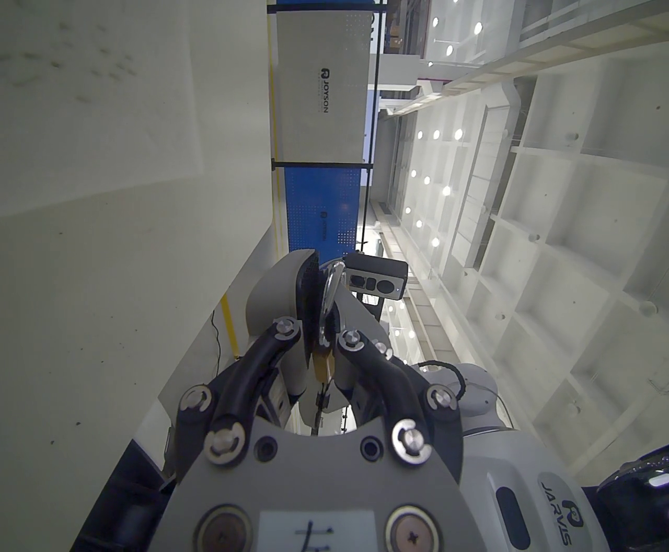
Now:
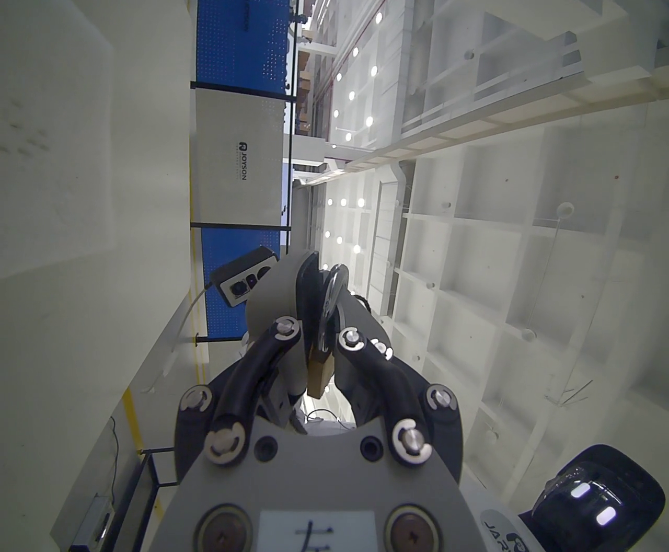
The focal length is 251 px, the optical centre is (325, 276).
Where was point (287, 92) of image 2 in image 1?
[376, 1]
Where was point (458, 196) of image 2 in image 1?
[589, 125]
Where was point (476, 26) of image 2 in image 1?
out of view
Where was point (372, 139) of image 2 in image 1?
[481, 51]
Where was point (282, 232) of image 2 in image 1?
[363, 170]
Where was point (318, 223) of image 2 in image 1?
[403, 161]
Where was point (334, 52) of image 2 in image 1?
out of view
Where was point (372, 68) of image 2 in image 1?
out of view
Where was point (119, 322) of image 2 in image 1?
[210, 243]
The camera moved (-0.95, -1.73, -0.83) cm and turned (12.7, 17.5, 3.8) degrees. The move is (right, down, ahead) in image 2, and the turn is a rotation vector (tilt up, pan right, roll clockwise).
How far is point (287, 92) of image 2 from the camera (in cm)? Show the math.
Same point in image 1: (376, 1)
Lens distortion: too large to triangulate
Estimated depth ≈ 240.5 cm
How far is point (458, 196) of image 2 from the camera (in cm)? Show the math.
Same point in image 1: (589, 125)
Lens distortion: too large to triangulate
Estimated depth ≈ 450.2 cm
